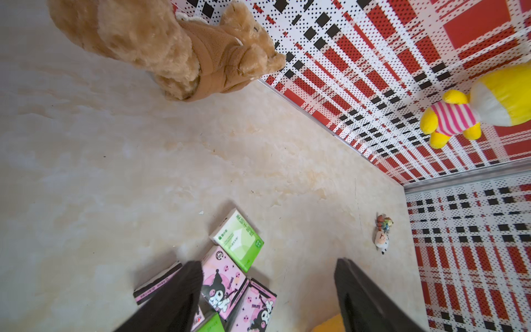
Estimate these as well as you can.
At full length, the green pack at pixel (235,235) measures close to 75 mm.
